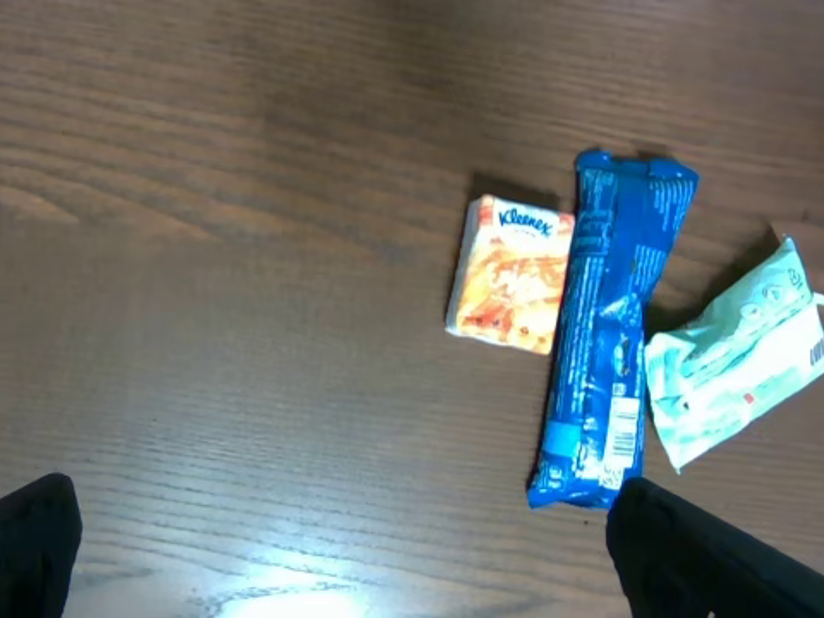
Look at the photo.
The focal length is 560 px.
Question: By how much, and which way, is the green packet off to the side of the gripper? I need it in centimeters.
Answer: 20.0 right

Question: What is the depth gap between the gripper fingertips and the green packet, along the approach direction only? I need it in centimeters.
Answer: 17.1

